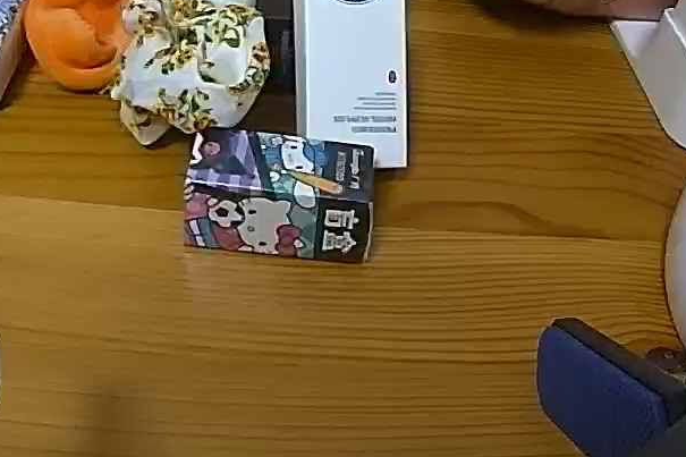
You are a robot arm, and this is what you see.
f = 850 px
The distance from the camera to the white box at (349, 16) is 25.2 centimetres.
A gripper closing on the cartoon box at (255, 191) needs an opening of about 3.3 centimetres.
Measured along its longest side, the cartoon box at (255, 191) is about 5.0 centimetres.
